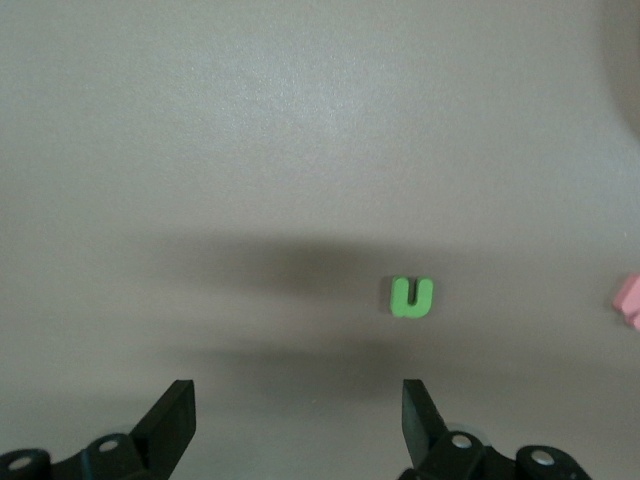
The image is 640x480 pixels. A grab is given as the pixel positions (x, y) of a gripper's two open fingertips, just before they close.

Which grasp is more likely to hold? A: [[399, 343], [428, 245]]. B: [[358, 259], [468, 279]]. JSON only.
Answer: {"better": "A", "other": "slips"}

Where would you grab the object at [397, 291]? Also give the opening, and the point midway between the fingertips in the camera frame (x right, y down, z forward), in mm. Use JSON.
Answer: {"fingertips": [[371, 293], [447, 295]], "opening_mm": 46, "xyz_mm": [52, 30, 234]}

